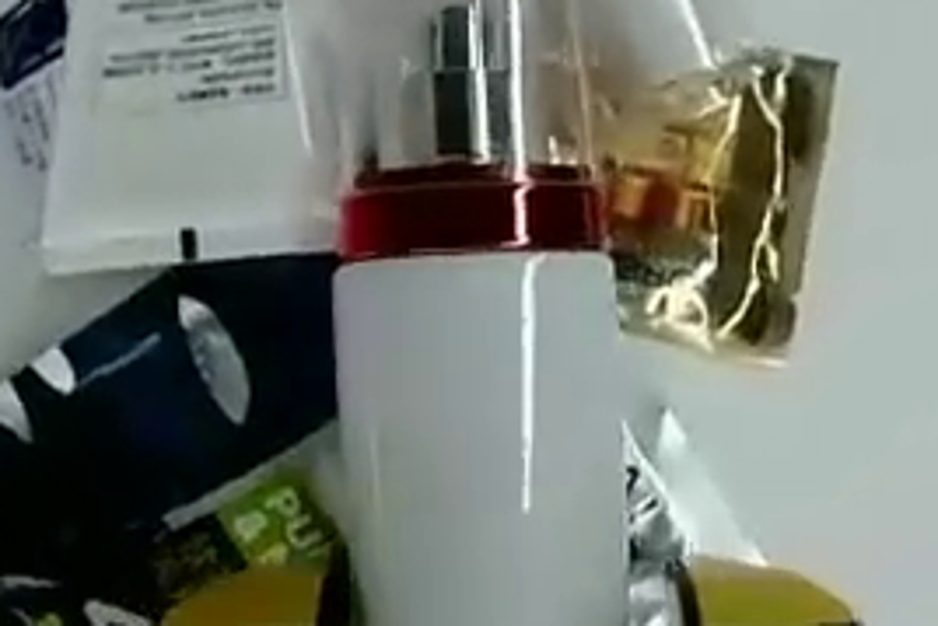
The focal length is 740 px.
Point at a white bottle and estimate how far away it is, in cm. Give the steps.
Location: (477, 358)
Endpoints: (345, 452), (617, 438)
Apparent span = sqrt((617 - 345)**2 + (452 - 438)**2) = 272 px
True span ~ 3.6 cm
Depth = focal length * true span / apparent span = 740 * 3.6 / 272 = 9.8 cm
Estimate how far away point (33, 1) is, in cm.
13.9
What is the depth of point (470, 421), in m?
0.089
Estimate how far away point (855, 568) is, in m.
0.132
